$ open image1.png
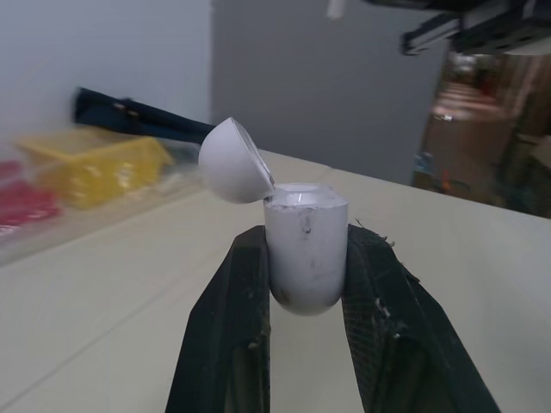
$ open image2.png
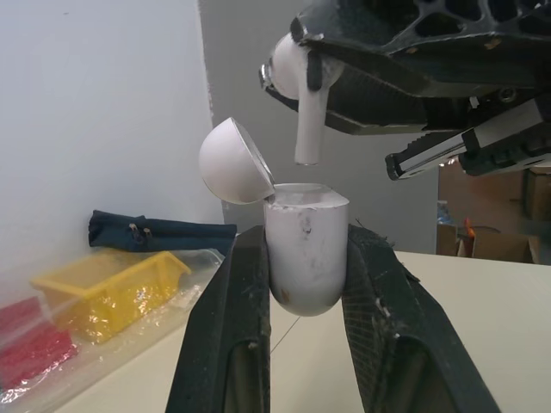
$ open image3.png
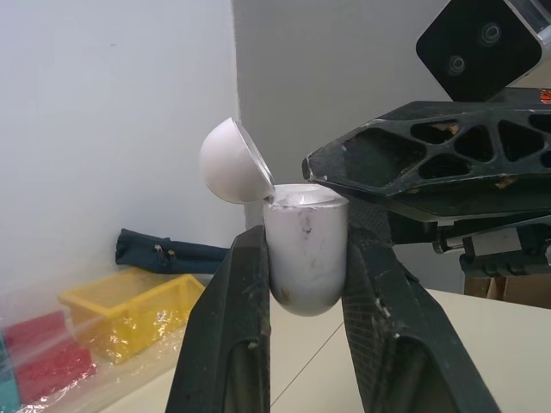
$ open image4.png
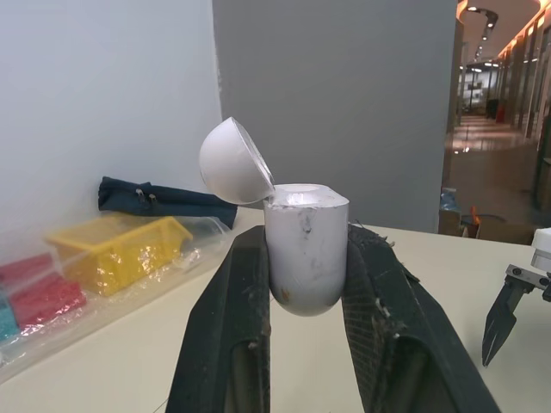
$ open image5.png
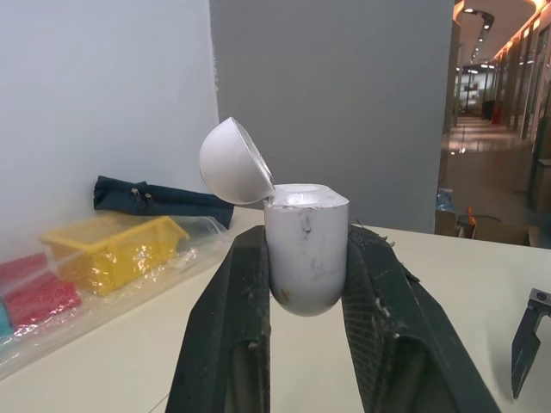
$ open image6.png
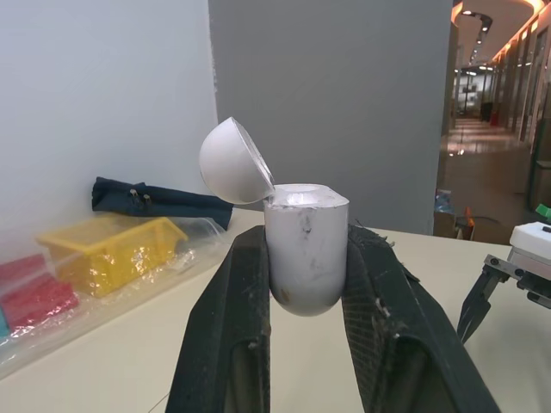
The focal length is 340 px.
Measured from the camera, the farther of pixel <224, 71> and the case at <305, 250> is pixel <224, 71>.
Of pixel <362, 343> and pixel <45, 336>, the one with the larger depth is pixel <45, 336>.
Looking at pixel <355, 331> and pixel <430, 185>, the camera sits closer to pixel <355, 331>.
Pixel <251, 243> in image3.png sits 0.08 metres from the camera.
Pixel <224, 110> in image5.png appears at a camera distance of 0.94 metres.
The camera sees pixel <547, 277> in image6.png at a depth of 0.24 metres.
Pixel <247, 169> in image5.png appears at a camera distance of 0.08 metres.
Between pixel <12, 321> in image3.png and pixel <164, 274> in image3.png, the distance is 0.22 metres.
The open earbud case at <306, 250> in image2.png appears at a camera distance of 0.08 metres.
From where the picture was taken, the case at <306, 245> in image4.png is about 0.08 metres away.
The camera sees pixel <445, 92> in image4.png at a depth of 0.75 metres.
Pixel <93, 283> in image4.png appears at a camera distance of 0.43 metres.
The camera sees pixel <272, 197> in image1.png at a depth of 0.08 metres.
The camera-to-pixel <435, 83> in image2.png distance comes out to 0.07 metres.
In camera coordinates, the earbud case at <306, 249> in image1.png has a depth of 0.08 metres.
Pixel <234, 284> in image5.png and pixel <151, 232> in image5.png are 0.51 metres apart.
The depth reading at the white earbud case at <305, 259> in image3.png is 0.08 metres.
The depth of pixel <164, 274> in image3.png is 0.59 metres.
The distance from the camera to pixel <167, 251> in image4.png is 0.52 metres.
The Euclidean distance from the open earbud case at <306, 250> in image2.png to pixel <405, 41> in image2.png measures 0.05 metres.
